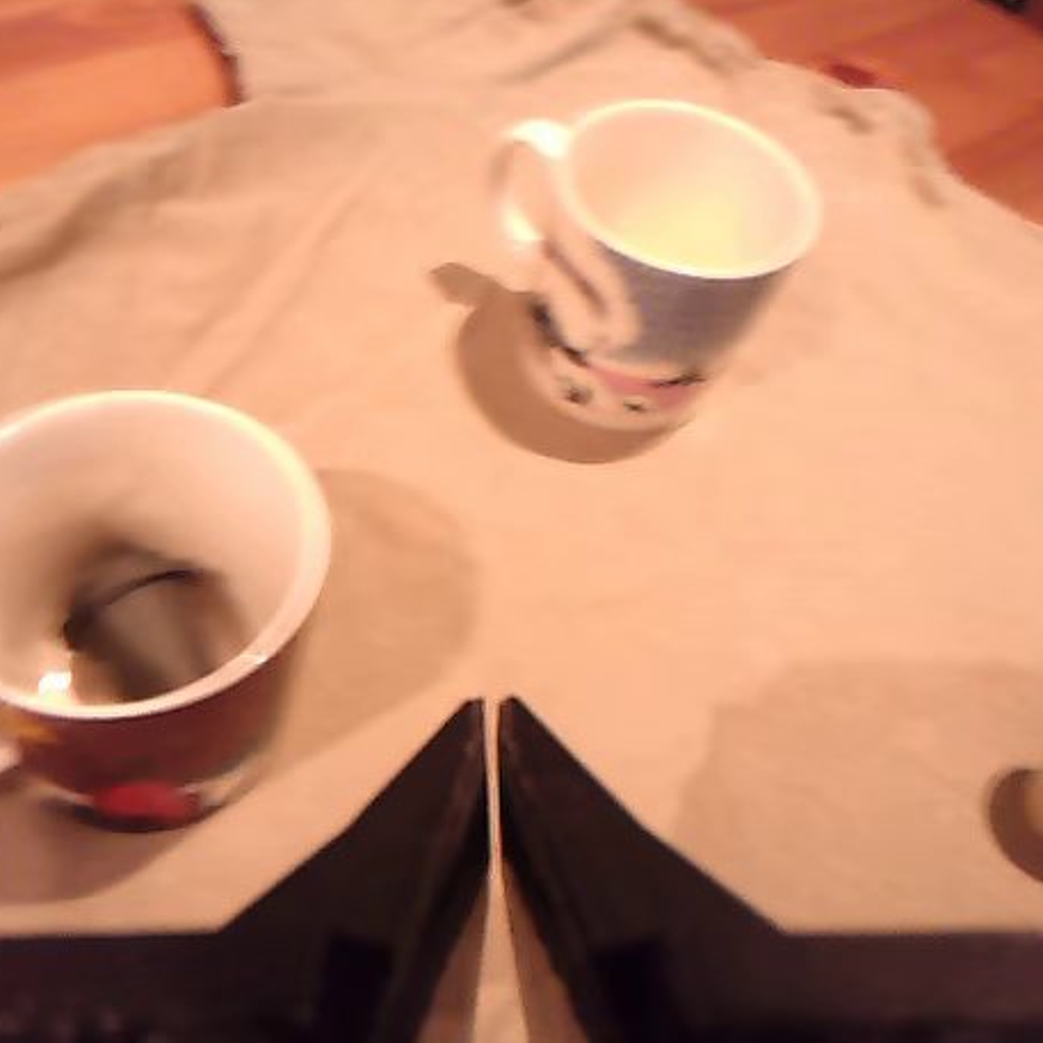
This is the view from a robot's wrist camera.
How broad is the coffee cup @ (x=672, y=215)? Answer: 3.5 inches
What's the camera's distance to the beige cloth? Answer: 12.7 inches
